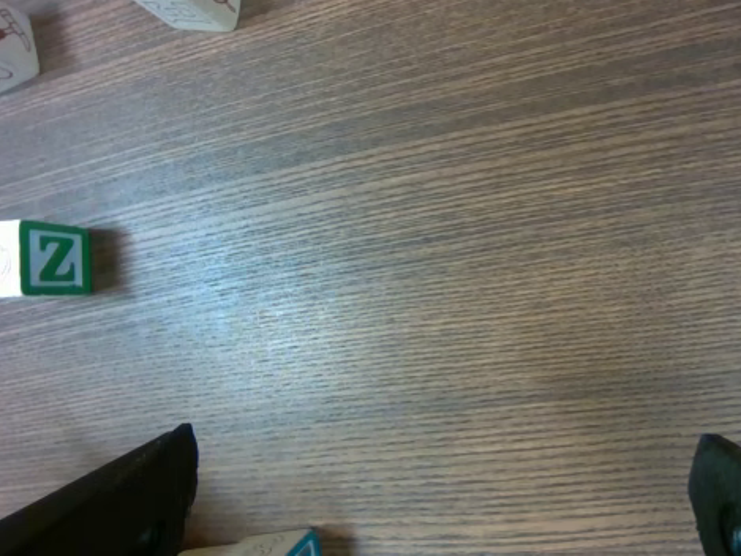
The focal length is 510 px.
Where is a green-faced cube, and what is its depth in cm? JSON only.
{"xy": [26, 256], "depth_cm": 19.5}
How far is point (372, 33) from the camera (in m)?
0.197
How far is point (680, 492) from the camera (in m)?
0.168
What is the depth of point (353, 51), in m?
0.198
